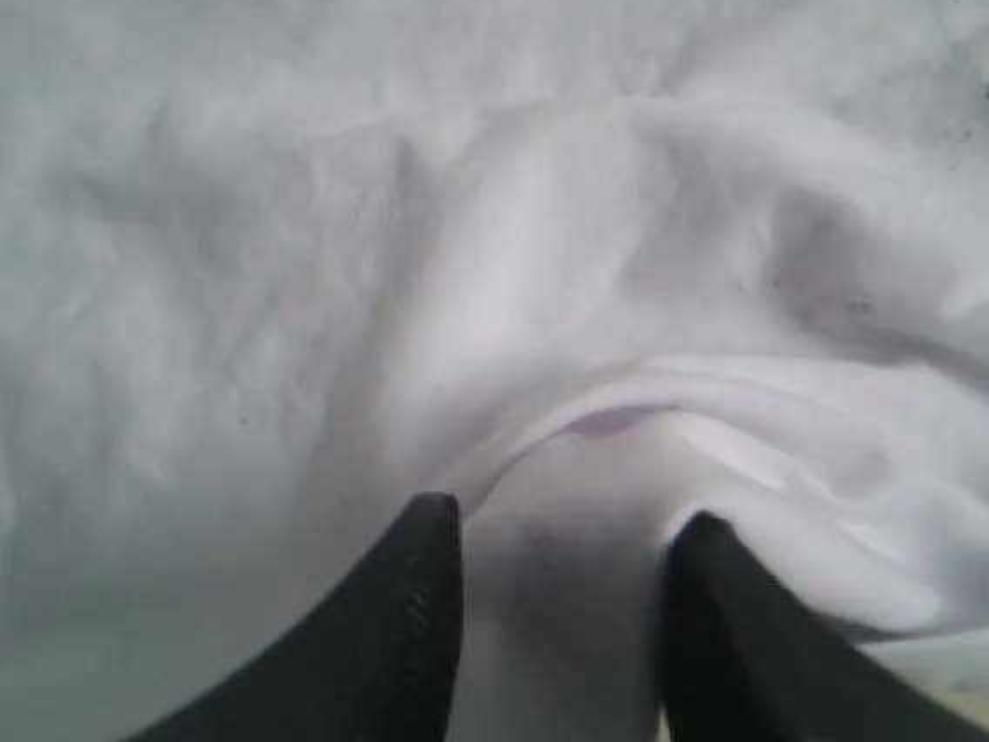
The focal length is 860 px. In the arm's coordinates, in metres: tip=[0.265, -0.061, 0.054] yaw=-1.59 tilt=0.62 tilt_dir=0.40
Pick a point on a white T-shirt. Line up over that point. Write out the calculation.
White T-shirt: at (524, 195)
Where the gripper would land: (639, 527)
Gap right in the image ≈ -0.029 m
Gap up in the image ≈ 0.079 m
Image right, in the arm's axes = (cos(yaw), sin(yaw)) = (cos(-1.59), sin(-1.59)) = (-0.019, -1.000)
Image up, in the arm's axes = (-sin(yaw), cos(yaw)) = (1.000, -0.019)
Move = gap right * image right + gap up * image up = -0.029 * (-0.019, -1.000) + 0.079 * (1.000, -0.019) = (0.080, 0.027) m
Target = tip + move = (0.265, -0.061) + (0.080, 0.027) = (0.345, -0.034) m
Length of the move = sqrt(0.080^2 + 0.027^2) = 0.084 m
Lined up before the move (within 0.02 m)? 0.084 >= 0.02, so no
